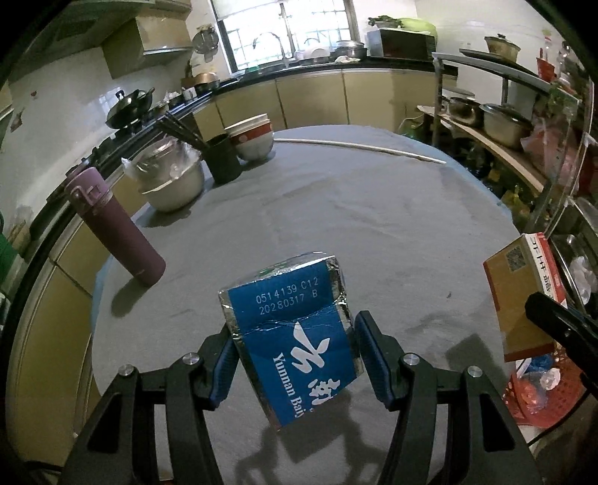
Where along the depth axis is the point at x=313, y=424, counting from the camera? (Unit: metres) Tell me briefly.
Seen from the camera, the point at x=313, y=424 lies at a depth of 0.18 m.
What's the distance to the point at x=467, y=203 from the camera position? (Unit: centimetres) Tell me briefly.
Looking through the camera, the point at x=467, y=203 is about 32 cm away.
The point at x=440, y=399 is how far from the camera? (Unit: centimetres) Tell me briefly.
Seen from the camera, the point at x=440, y=399 lies at a depth of 6 cm.
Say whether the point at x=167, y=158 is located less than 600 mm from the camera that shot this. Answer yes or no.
yes
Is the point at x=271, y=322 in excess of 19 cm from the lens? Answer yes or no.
no
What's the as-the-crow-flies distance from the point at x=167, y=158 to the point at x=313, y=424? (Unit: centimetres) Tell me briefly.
From the point at x=167, y=158 to the point at x=313, y=424 it is 52 cm.
